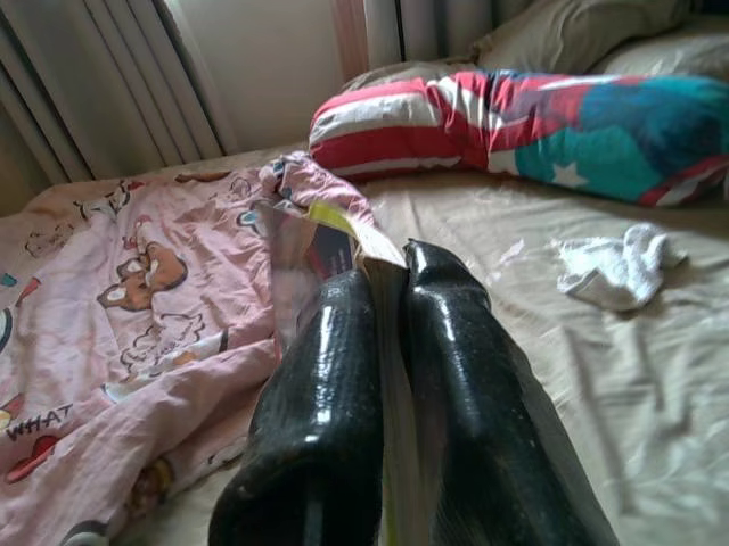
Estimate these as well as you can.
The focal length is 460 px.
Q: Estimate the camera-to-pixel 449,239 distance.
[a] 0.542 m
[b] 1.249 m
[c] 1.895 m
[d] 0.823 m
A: [d] 0.823 m
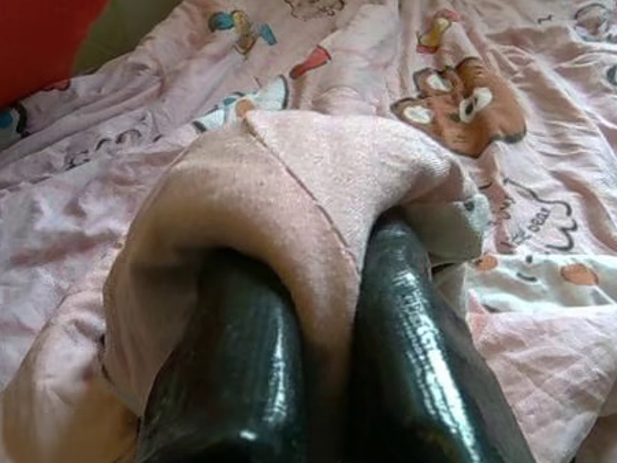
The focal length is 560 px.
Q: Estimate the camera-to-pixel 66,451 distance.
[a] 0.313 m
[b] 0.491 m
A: [a] 0.313 m
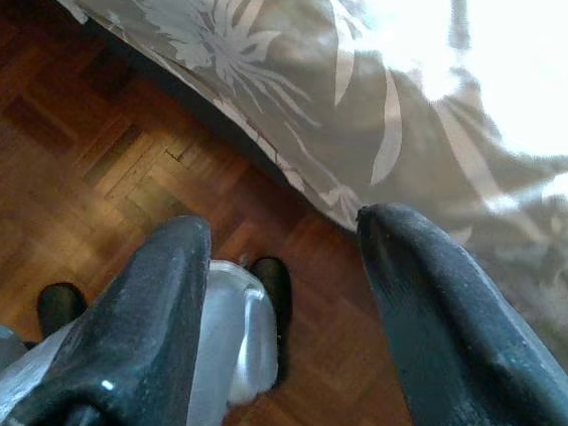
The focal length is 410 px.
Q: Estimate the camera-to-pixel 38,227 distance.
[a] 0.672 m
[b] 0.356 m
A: [a] 0.672 m
